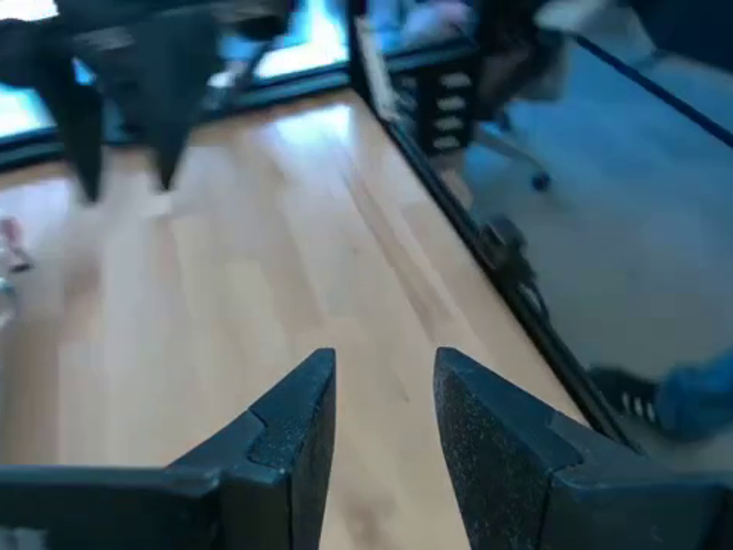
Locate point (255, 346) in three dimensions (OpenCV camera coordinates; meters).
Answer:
(-0.117, 0.075, 0.513)

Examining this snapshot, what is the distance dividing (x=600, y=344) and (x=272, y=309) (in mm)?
1275

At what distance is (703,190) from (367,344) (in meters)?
1.957

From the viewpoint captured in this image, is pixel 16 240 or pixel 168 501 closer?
pixel 168 501

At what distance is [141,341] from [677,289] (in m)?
1.674

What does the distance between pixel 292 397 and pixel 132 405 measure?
46.0 centimetres

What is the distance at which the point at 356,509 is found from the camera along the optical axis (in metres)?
0.411

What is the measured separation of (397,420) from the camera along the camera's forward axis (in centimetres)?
46.1

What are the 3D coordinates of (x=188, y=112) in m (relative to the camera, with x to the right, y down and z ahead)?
(-0.090, -0.082, 0.244)

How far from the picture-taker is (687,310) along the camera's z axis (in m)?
1.589

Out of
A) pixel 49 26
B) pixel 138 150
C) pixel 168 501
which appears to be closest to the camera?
pixel 168 501

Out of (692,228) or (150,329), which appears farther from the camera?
(692,228)

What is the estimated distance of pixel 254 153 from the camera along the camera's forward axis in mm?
729

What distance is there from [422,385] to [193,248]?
1.073 feet

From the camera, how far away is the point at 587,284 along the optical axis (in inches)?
65.38

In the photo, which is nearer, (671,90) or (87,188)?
(87,188)

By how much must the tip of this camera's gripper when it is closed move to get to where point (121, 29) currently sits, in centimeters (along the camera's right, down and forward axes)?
(-11.8, -13.5, 11.4)

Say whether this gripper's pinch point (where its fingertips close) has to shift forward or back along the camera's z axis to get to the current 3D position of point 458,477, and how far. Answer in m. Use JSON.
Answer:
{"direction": "back", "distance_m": 0.019}

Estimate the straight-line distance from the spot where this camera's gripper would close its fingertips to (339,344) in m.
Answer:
0.409

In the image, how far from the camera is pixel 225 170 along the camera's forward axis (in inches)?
27.68

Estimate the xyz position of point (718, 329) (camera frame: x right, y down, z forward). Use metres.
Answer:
(1.063, 0.165, 1.548)

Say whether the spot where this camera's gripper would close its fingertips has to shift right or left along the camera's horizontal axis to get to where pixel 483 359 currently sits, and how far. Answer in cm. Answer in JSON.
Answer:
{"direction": "right", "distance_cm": 11.3}

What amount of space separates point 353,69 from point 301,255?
1.262 feet

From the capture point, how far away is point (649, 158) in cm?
207.1

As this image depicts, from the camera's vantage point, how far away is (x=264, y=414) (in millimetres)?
72

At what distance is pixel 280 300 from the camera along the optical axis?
55.2 cm

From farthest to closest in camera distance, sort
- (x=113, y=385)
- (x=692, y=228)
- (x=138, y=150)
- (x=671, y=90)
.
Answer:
(x=671, y=90), (x=692, y=228), (x=138, y=150), (x=113, y=385)
